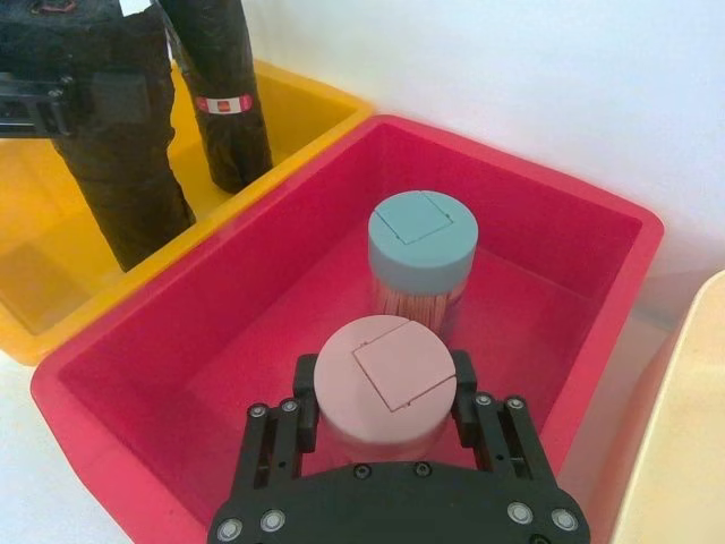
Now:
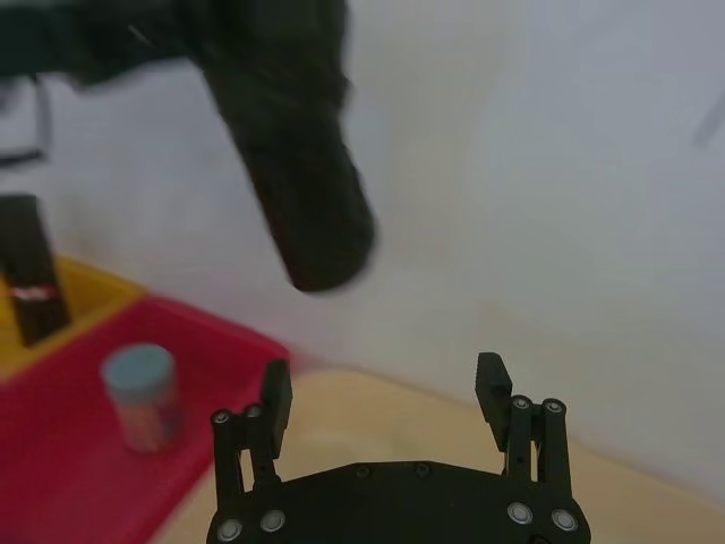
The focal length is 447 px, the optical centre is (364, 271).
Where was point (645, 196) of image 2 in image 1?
out of view
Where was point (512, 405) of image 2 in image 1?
on the gripper
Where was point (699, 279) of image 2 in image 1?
out of view
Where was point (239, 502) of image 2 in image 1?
on the gripper
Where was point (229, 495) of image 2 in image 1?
on the gripper
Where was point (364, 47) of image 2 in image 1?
out of view
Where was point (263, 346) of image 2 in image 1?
[603, 222]
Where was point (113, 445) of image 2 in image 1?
hidden
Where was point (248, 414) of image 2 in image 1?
on the gripper
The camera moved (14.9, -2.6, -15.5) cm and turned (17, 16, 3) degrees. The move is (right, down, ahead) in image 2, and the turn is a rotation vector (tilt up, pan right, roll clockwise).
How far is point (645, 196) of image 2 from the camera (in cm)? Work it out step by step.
In image 1: out of view, so can't triangulate
Estimated depth ≈ 23.9 cm
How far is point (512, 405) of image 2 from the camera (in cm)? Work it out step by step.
In image 1: it moves with the camera, so can't triangulate
Estimated depth ≈ 14.7 cm
